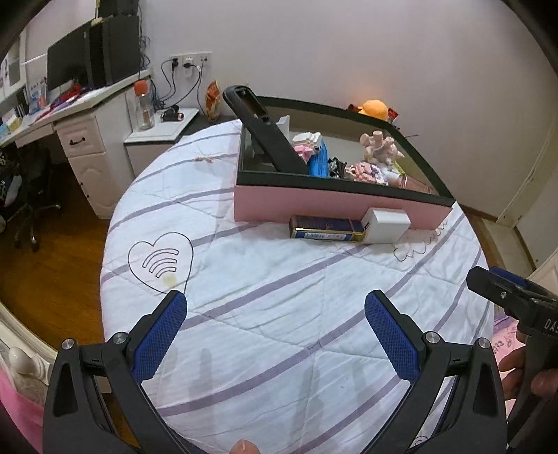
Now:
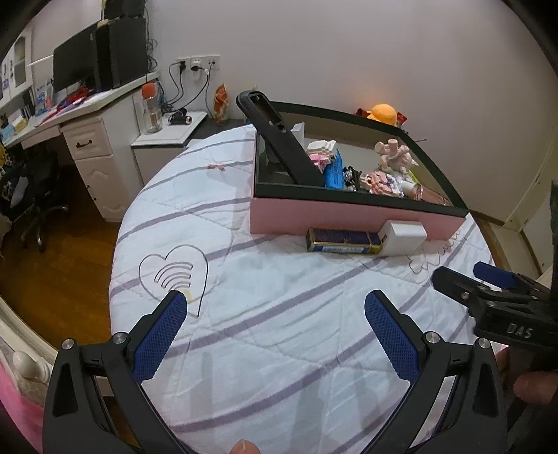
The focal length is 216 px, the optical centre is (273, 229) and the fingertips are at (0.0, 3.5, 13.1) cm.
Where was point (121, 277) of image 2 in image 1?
[111, 264]
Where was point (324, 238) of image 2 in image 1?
[307, 225]
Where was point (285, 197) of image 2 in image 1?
[267, 184]
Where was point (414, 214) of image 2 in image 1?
[397, 202]
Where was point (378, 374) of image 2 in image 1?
[362, 359]
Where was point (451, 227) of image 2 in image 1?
[437, 217]
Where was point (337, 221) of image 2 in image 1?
[319, 208]
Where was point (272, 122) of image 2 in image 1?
[257, 114]
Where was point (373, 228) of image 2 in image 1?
[356, 215]
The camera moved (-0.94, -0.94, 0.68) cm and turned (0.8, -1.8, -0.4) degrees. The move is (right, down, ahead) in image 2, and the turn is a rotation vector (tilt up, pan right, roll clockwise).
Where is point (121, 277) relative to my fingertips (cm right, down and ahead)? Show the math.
Match in image 1: (111, 264)
Lens distortion: too large to triangulate
Depth ≈ 15.8 cm
Right of the camera ≈ -13.9 cm
Down from the camera ≈ 4.3 cm
From the fingertips = (right, down, depth) - fingertips = (-13.9, 4.3, 15.8) - (0.0, 3.5, 13.1) = (-13.9, 0.8, 2.7) cm
If I closed now, would that point be between the fingertips? no
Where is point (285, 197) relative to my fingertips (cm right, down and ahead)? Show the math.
Match in image 1: (267, 184)
Lens distortion: small
Corrected for the turn = (267, 184) rotated by (-0.8, 1.8, 0.4) degrees = (274, 187)
Parallax in x = 274 - 285 = -11 px
Pixels from centre = 274 - 273 = 1 px
Depth = (focal length · move right - pixels from centre · move ahead) / parallax = (216 · (-0.94) - 1 · 0.68) / (-11) = (-203.04 - 0.68) / (-11) = -203.72 / (-11) = 18.5 cm
Right of the camera = (x - centre x) · depth / focal length = (285 - 273) · 18.5 / 216 = 1.0 cm
Down from the camera = (y - centre y) · depth / focal length = (197 - 229) · 18.5 / 216 = -2.7 cm
From the fingertips = (right, down, depth) - fingertips = (1.0, -2.7, 18.5) - (0.0, 3.5, 13.1) = (1.0, -6.2, 5.4) cm
If I closed now, would that point be between the fingertips? no
